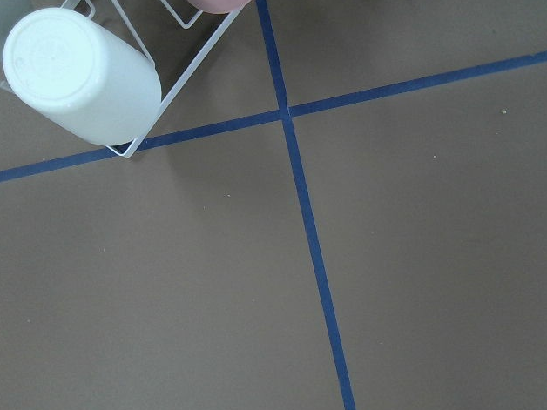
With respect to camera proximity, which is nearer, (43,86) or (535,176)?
(43,86)

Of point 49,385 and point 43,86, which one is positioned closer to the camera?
point 43,86

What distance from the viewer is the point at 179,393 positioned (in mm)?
379

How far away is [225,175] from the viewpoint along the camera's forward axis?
1.247ft

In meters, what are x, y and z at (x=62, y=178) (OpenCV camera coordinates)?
(-0.199, -0.025, 0.382)

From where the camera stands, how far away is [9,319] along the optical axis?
38.2cm

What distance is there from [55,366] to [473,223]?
0.415m

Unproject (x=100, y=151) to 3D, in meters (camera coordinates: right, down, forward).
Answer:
(-0.163, -0.051, 0.381)

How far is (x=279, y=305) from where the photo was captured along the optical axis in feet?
1.240

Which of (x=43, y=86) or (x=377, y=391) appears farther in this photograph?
(x=377, y=391)

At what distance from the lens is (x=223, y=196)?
380 mm

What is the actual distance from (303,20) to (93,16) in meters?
0.198

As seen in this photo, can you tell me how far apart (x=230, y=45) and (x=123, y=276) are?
0.239 meters

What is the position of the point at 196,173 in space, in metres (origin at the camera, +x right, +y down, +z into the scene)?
(-0.072, -0.029, 0.380)

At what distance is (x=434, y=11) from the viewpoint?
0.378 metres

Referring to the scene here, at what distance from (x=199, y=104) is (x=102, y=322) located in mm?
225

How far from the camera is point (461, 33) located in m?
0.377

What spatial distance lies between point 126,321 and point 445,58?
0.386 meters

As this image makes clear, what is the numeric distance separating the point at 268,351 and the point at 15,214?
0.892 ft

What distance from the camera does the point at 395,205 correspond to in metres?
0.377

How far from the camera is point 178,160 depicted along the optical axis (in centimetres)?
38.1
